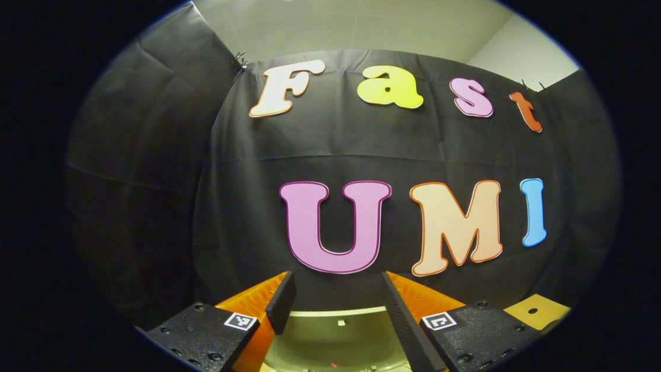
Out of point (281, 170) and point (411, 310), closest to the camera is point (411, 310).
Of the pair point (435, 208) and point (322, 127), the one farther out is point (322, 127).
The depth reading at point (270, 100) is 570mm.
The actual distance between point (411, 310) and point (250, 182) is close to 559mm.
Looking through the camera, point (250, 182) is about 544mm away.
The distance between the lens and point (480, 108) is 463mm.
